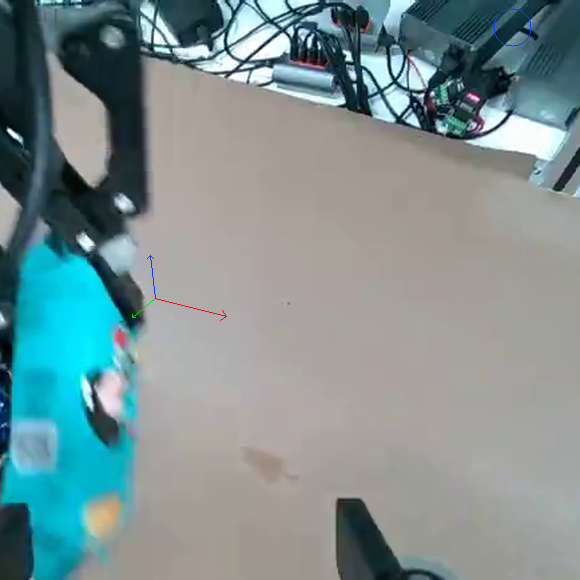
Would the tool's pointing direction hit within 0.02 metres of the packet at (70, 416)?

Nope

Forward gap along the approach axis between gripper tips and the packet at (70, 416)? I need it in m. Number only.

0.018

